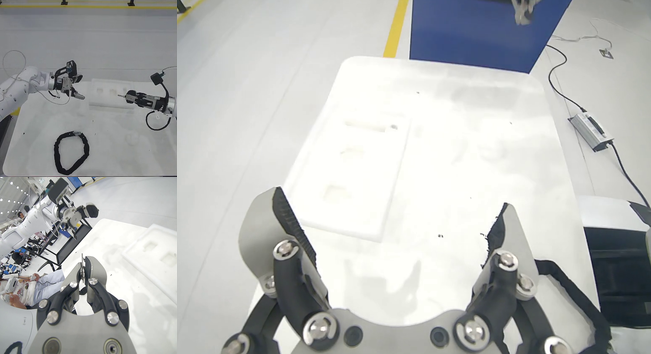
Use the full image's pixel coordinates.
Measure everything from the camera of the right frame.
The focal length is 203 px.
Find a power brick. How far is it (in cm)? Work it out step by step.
Pixel: (591, 130)
Edge pixels: (577, 113), (606, 148)
Span in the image = √((606 - 577)² + (148 - 113)²) = 45 px
Real span ≈ 28.9 cm
Distance from the camera = focal length · real span / span in the image = 203 · 28.9 / 45 = 130.4 cm
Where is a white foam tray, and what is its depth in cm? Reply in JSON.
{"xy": [351, 205], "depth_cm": 35.7}
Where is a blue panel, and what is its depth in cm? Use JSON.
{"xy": [478, 25], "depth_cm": 54.7}
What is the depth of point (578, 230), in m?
0.386
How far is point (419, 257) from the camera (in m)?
0.358
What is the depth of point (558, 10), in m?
0.474
